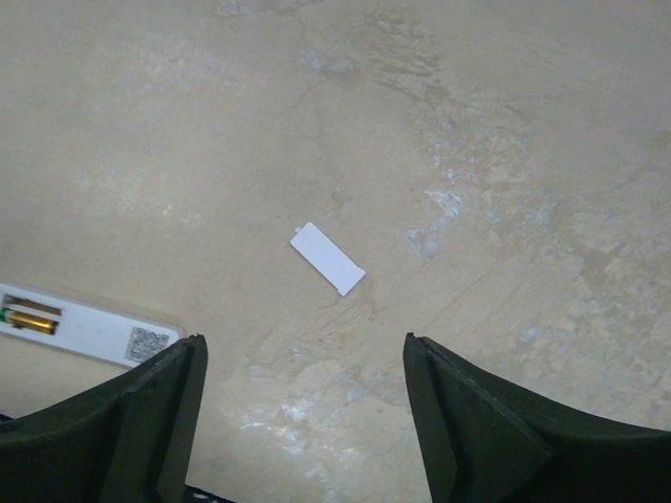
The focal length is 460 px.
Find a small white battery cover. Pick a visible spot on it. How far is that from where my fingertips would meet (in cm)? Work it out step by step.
Where the fingertips would meet: pixel (305, 338), depth ≈ 14.8 cm
Small white battery cover: pixel (327, 259), depth ≈ 36.2 cm
Ahead = object depth - fingertip depth = 36.2 - 14.8 = 21.4 cm
Right of the fingertips ≈ 1.5 cm
Down from the fingertips ≈ -2.5 cm
Straight-line distance = √(ahead² + right² + down²) = √(21.4² + 1.5² + (-2.5)²) = 21.6 cm
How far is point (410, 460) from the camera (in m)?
0.36
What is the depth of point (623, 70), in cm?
37.2
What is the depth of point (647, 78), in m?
0.37
